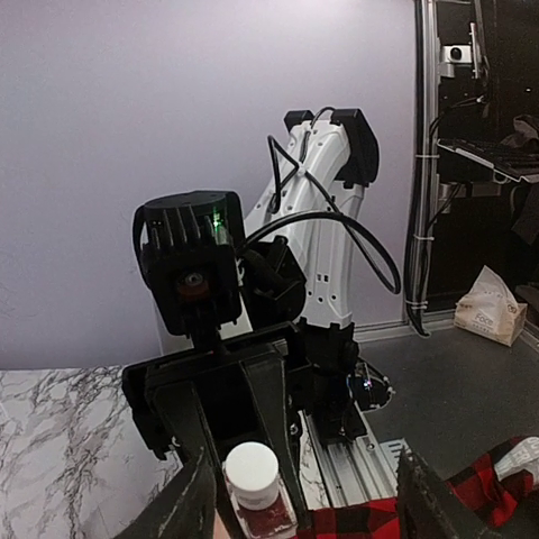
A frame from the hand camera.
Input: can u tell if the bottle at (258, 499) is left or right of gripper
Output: Going by the photo, left.
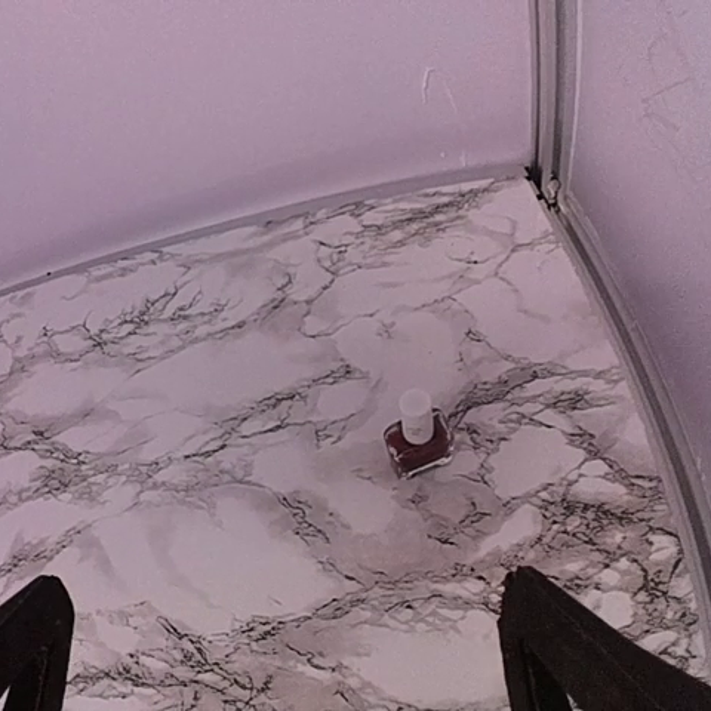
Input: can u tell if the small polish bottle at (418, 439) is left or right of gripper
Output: Going by the photo, right.
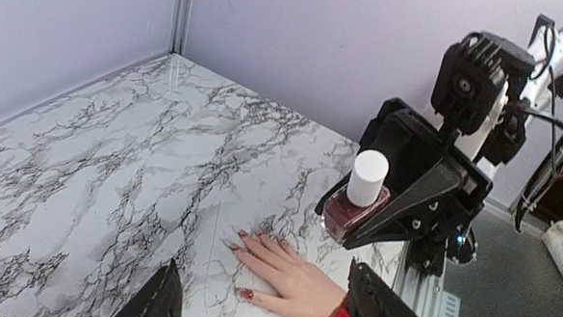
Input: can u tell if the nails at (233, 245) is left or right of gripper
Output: Going by the photo, left.
